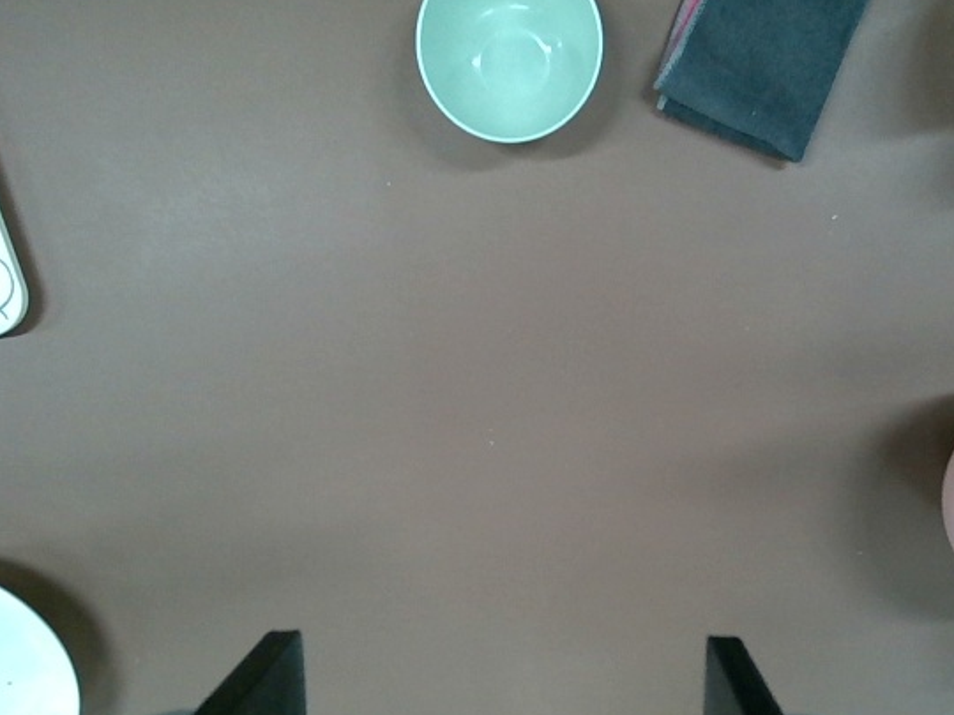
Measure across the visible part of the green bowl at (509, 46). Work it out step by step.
True span: about 12.0 cm
Edge pixels: (417, 60), (601, 60)
Span in pixels = 601 - 417 = 184 px
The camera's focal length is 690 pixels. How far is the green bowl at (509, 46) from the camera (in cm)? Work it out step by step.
Depth = focal length * true span / span in pixels = 690 * 12.0 / 184 = 45.0 cm
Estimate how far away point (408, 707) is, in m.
0.609
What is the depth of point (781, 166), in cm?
50.4
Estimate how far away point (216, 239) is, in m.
0.518
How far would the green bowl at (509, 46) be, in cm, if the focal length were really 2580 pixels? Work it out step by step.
Depth = focal length * true span / span in pixels = 2580 * 12.0 / 184 = 168.3 cm
